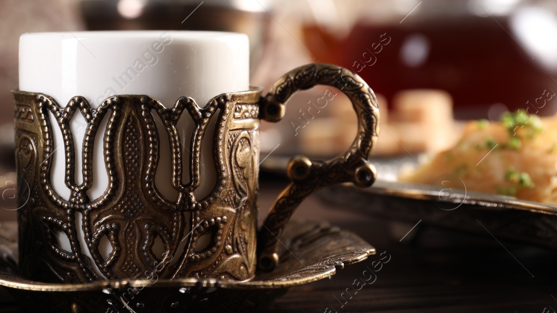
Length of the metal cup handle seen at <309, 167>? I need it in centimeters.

5.9 centimeters

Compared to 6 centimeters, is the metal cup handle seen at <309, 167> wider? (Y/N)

N

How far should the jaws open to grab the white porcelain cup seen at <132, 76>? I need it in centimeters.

6.0 centimeters

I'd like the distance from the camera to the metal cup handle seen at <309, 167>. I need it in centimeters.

33.4 centimeters

